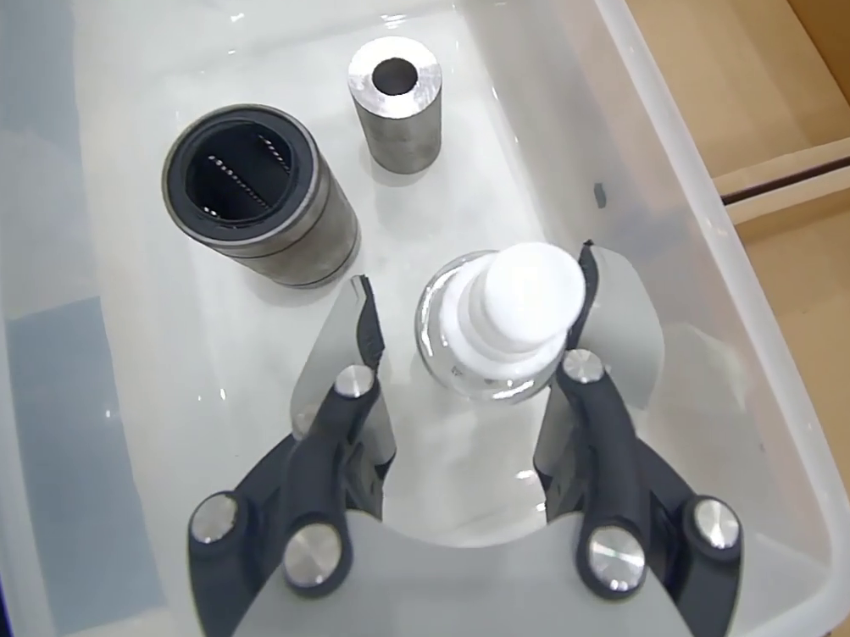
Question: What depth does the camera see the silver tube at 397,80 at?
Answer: 16.9 centimetres

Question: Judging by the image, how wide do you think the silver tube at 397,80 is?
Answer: 3.4 centimetres

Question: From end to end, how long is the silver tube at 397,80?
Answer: 5.9 centimetres

